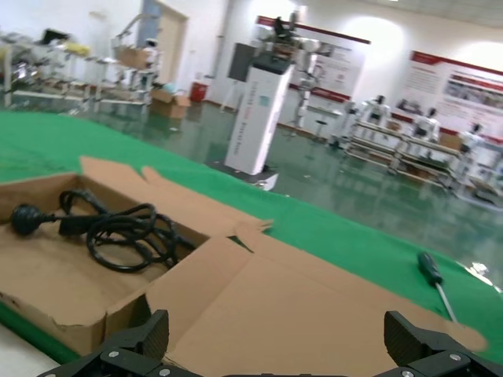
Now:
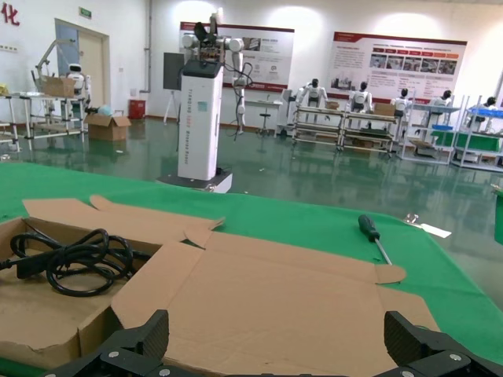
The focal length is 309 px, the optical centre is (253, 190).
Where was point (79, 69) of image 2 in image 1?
[155, 45]
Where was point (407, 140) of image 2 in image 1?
[467, 179]
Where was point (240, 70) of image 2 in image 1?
[309, 72]
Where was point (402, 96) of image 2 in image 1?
[472, 131]
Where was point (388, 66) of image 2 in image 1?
[465, 96]
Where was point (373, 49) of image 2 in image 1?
[452, 76]
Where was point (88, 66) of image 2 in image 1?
[163, 43]
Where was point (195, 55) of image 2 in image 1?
[267, 50]
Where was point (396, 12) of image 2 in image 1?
[488, 41]
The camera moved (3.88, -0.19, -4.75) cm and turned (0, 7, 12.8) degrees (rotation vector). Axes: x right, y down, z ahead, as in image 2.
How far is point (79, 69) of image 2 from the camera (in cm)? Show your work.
In image 1: (155, 45)
Lens distortion: small
With the camera's turn undone = (155, 45) rotated by (0, -7, -12.8) degrees = (80, 68)
Parallax in x = 80 - 79 = 1 px, too small to triangulate
Estimated depth ≈ 509.7 cm
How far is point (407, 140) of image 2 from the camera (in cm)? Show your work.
In image 1: (467, 179)
Lens distortion: small
With the camera's turn undone = (467, 179) rotated by (0, -7, -12.8) degrees = (409, 140)
Parallax in x = 409 - 407 = 2 px, too small to triangulate
Estimated depth ≈ 585.6 cm
